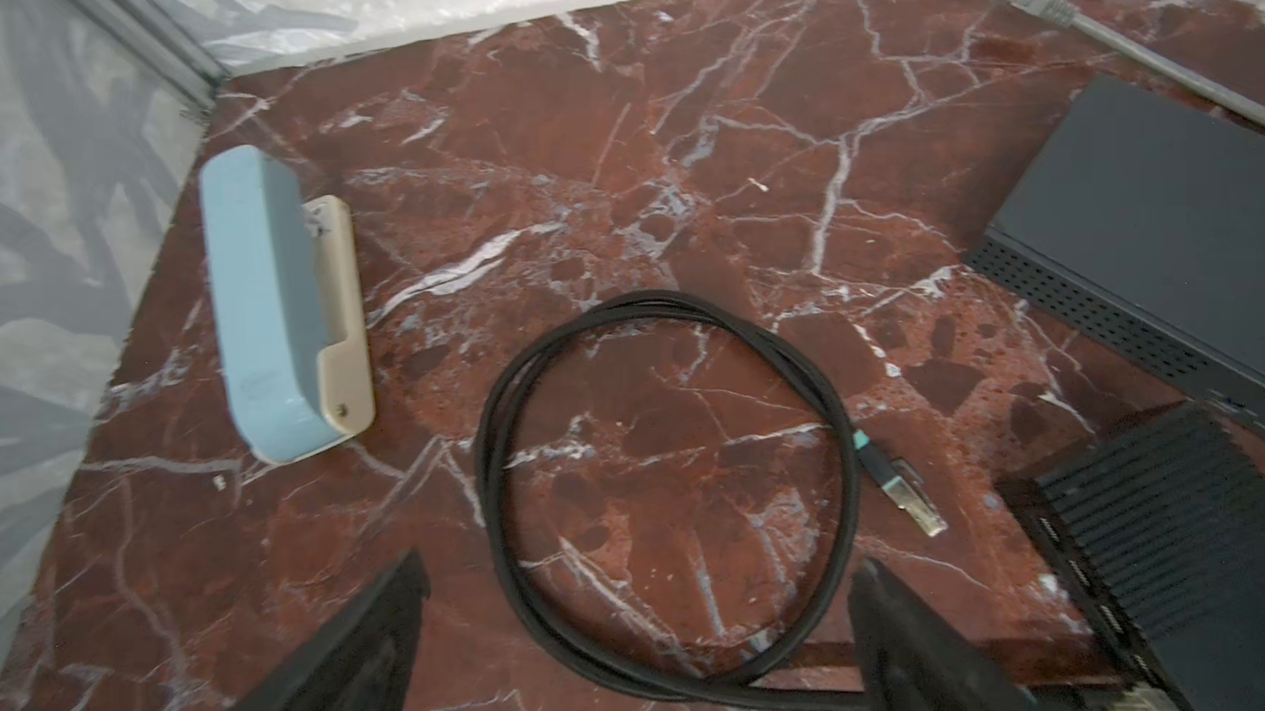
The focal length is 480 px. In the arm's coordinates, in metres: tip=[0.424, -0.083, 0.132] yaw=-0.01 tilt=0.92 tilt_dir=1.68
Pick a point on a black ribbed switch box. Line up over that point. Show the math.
Black ribbed switch box: pixel (1181, 554)
Spot straight below the gripper: (674, 572)
Error right in the image ≈ 0.171 m
Error up in the image ≈ 0.005 m
Image right, in the arm's axes = (cos(yaw), sin(yaw)) = (cos(-0.01), sin(-0.01)) = (1.000, -0.010)
Image up, in the arm's axes = (-sin(yaw), cos(yaw)) = (0.010, 1.000)
Move = error right × image right + error up × image up = 0.171 × (1.000, -0.010) + 0.005 × (0.010, 1.000) = (0.171, 0.003) m
Target = tip + move = (0.424, -0.083) + (0.171, 0.003) = (0.595, -0.080) m
Distance to move = √(0.171² + 0.003²) = 0.171 m
Already lined up (within 0.02 m)? 0.171 ≥ 0.02, so no
